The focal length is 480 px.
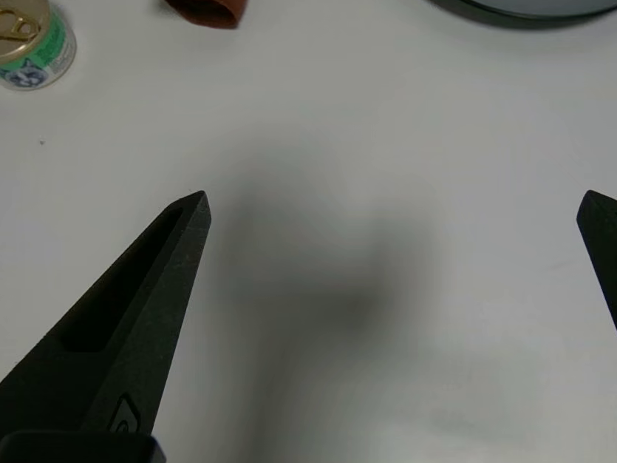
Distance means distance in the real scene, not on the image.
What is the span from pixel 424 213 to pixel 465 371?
96mm

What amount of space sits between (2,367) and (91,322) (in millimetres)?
239

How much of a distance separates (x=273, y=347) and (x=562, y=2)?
30.2 cm

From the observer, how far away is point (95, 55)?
1.147 ft

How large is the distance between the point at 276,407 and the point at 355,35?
252 mm

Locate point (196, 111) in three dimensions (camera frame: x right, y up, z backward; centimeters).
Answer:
(-7.4, 8.0, -32.9)

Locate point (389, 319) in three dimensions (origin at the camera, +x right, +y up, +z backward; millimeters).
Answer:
(47, -50, -274)

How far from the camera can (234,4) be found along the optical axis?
1.074 feet

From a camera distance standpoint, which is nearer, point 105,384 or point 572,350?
point 105,384

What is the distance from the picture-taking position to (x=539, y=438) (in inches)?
9.69

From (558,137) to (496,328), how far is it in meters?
0.136

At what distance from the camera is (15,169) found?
0.324 m

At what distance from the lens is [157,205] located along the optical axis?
1.011 ft

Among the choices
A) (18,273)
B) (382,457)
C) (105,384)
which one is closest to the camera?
(105,384)

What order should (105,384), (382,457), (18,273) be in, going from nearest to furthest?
(105,384) → (382,457) → (18,273)

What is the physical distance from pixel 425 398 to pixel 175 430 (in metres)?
0.135

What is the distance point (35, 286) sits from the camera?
0.970ft

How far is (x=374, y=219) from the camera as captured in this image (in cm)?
29.5

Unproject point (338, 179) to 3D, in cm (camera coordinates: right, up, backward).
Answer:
(1.9, 3.3, -30.6)

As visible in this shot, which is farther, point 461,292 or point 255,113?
point 255,113

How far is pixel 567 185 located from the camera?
29.3 centimetres

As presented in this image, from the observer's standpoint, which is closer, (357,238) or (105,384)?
(105,384)

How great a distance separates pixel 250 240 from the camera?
296mm
